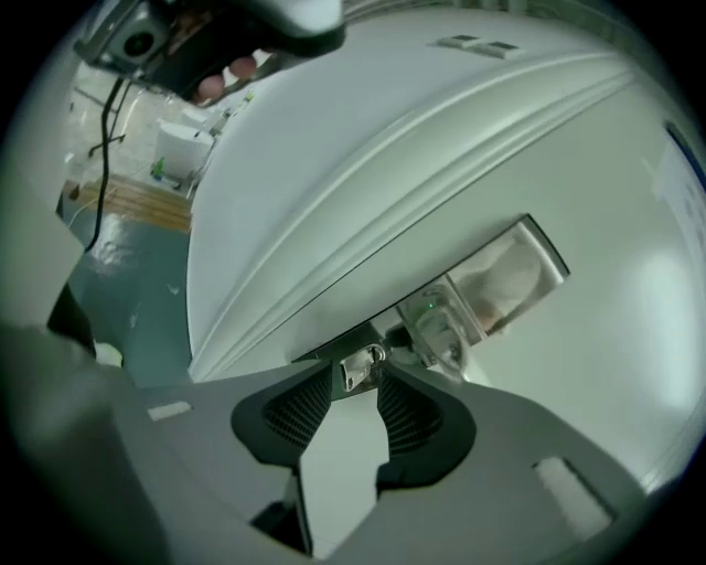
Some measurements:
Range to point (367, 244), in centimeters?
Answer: Maybe 17.9 cm.
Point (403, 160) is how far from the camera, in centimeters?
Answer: Close to 15.5 cm.
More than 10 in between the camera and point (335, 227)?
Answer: No.
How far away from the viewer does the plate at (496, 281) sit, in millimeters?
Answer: Depth: 110 mm.
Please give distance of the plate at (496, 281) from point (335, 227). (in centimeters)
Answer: Looks like 17.2 cm.
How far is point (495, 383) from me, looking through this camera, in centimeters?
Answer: Approximately 10.2 cm.
